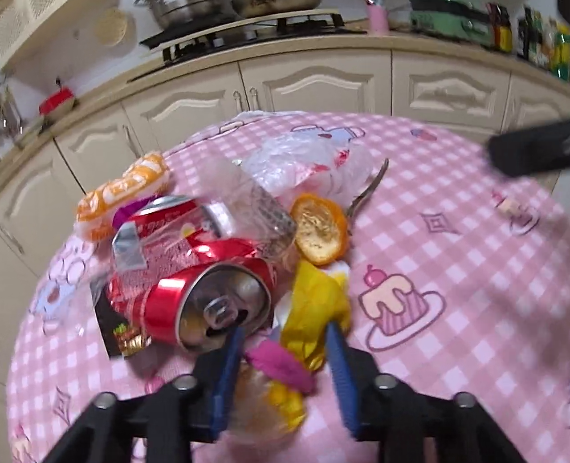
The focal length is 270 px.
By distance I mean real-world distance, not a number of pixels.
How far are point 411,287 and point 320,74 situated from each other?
0.680m

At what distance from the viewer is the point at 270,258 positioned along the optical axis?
137 mm

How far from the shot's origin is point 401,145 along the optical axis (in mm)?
265

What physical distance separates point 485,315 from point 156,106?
0.908 meters

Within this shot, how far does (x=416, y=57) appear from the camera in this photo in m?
0.569

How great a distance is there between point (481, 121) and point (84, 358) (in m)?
1.024

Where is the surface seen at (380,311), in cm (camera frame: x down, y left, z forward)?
(4.3, -5.3, 14.1)

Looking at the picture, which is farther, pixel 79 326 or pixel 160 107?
pixel 160 107

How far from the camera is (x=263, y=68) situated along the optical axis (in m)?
0.649

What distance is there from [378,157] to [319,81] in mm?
534

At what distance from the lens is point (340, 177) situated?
18.5 cm

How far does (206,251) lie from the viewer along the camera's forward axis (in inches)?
4.63

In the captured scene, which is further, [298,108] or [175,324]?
[298,108]

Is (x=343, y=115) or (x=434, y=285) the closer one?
(x=434, y=285)

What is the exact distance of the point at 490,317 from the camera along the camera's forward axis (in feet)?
0.400

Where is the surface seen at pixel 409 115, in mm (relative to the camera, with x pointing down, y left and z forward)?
(-349, -362, 700)

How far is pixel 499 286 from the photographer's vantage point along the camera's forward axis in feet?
0.441
